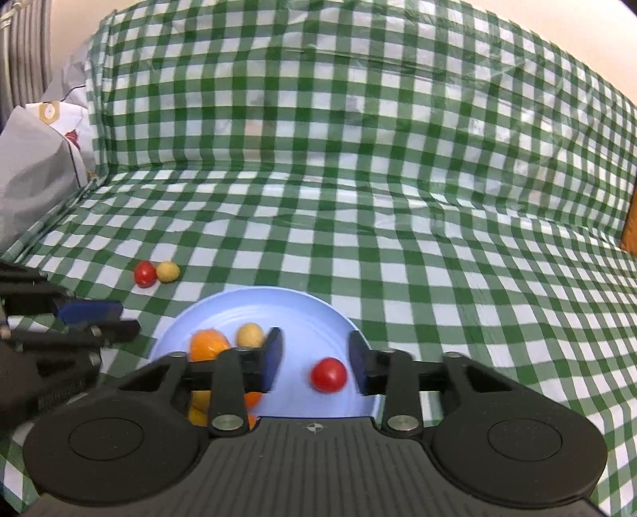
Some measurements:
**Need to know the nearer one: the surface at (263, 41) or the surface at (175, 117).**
The nearer one is the surface at (263, 41).

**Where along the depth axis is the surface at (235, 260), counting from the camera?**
About 0.374 m.

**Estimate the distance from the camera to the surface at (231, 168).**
Maybe 0.561 m.

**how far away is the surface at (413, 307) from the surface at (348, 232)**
Just about 0.151 m.

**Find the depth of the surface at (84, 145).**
The depth is 0.447 m.

